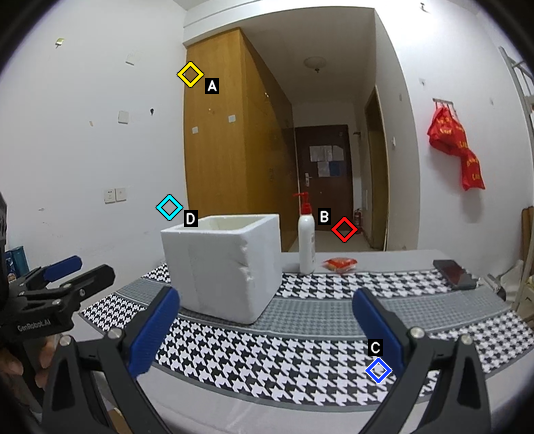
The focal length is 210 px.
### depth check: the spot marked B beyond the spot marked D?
Yes.

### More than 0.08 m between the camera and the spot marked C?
Yes.

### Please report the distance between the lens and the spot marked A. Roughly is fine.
1.6 m.

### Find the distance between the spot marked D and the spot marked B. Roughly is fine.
3.2 m.

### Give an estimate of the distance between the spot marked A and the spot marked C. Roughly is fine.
2.3 m.

